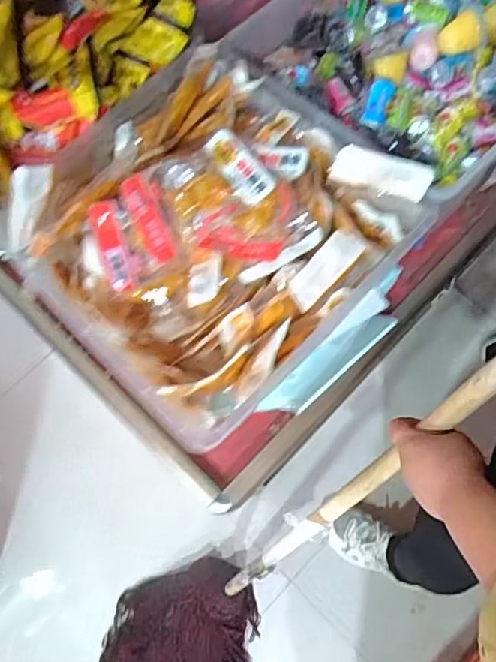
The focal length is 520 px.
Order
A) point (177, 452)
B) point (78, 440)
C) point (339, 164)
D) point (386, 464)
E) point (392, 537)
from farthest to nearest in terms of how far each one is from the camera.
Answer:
1. point (78, 440)
2. point (392, 537)
3. point (386, 464)
4. point (177, 452)
5. point (339, 164)

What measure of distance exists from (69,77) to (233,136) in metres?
0.15

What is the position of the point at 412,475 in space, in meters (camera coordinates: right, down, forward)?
(0.160, 0.140, 0.496)

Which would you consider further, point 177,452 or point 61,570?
point 61,570

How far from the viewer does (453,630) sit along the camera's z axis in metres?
1.11

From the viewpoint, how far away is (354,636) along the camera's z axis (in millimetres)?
1130

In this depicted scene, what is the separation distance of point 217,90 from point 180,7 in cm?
8.0

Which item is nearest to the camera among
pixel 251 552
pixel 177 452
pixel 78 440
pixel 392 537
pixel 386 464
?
pixel 177 452

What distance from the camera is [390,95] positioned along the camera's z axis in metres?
0.54

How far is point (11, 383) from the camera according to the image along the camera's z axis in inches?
53.79

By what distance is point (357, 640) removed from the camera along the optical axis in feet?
3.70

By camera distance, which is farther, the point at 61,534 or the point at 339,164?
the point at 61,534

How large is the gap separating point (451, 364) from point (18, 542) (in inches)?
44.42

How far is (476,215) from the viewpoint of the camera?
63.0 centimetres

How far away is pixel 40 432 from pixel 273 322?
1062 millimetres

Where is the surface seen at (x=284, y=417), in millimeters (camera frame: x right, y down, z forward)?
(41, 95, 563)

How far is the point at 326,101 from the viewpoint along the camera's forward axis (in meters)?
0.53

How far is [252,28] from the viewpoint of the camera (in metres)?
0.57

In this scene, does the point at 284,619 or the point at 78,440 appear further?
the point at 78,440

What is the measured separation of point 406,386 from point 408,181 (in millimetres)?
977

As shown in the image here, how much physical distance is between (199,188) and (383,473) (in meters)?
0.38

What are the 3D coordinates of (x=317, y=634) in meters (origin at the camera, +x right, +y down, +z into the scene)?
(0.155, 0.675, 1.136)

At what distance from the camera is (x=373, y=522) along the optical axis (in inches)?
45.26
